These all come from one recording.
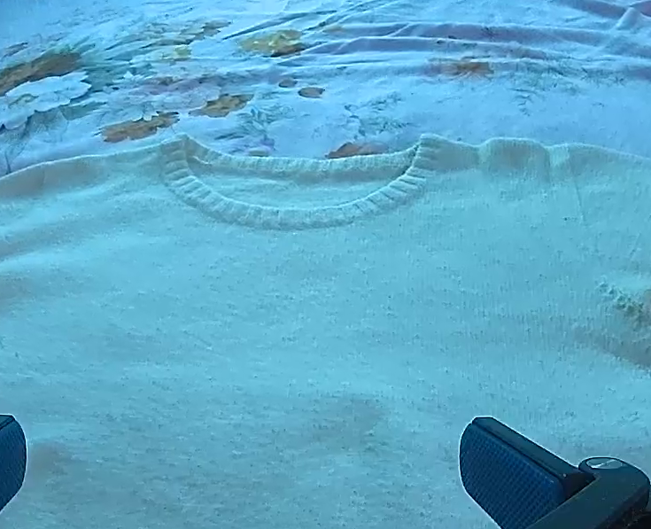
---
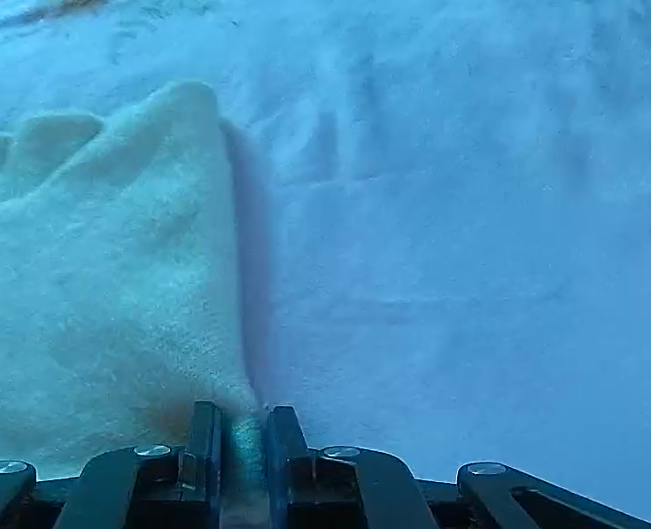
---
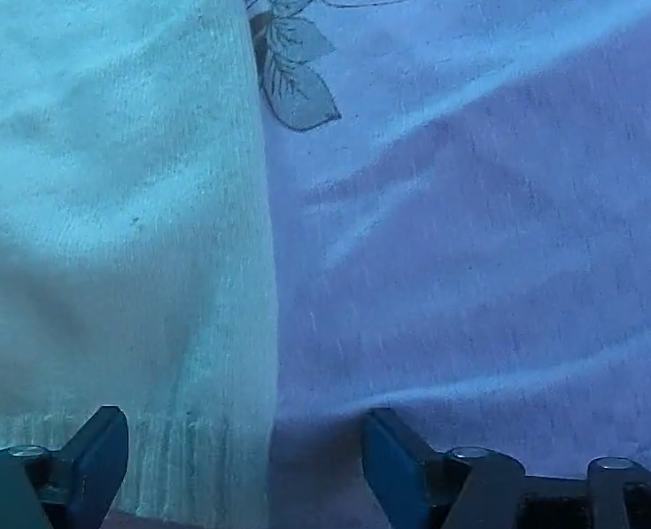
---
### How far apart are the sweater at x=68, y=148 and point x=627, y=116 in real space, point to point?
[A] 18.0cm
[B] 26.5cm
[A]

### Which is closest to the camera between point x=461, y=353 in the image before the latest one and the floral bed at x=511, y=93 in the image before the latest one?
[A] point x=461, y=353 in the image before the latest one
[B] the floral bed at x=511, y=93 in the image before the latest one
[A]

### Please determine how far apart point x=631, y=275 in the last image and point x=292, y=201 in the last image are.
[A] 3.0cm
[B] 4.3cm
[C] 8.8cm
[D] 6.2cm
[C]

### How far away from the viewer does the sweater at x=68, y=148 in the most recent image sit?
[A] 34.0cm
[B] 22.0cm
[B]

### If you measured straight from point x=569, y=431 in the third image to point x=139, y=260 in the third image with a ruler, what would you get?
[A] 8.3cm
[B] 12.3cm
[B]

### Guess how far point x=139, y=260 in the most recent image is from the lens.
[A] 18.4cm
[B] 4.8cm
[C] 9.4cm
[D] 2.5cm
[A]

